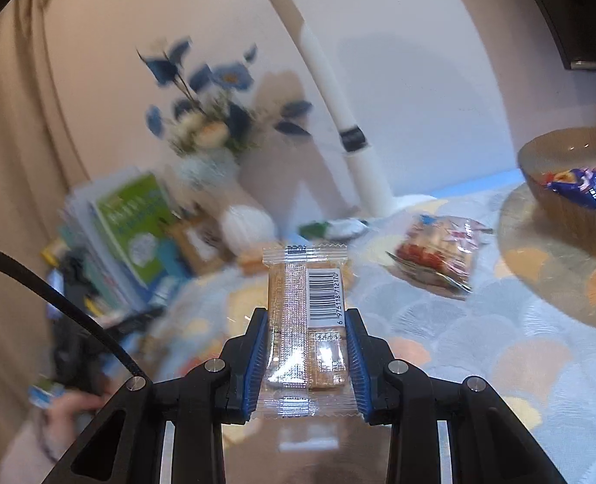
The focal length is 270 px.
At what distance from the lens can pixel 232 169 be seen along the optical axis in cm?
39.6

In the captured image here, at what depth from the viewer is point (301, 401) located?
9.1 cm

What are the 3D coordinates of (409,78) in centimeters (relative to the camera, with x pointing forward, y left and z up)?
(31.7, -16.7, 24.7)

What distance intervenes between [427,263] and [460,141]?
27.1 centimetres

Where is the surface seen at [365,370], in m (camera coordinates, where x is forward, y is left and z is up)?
(0.077, -0.022, -0.042)

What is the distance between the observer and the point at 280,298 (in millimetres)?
121

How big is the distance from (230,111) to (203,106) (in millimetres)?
74

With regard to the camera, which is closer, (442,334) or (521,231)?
(442,334)

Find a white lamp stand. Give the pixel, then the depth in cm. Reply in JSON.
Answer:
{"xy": [361, 161], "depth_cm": 33.6}

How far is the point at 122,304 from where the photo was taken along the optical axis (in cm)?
45.8

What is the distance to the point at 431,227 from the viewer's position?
22.0cm

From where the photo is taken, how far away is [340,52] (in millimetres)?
324

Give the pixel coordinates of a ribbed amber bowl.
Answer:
(565, 200)

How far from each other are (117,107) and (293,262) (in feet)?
2.123

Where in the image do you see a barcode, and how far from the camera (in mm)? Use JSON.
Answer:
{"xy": [325, 298], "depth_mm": 120}

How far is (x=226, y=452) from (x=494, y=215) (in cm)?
33.8

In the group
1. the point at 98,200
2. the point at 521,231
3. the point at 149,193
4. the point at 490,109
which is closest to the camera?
the point at 521,231

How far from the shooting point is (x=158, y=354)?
0.308m

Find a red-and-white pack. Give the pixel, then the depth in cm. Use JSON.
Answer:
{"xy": [435, 253], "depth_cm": 19.8}

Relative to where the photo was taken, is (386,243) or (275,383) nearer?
(275,383)

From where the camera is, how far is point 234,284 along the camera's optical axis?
15.54 inches
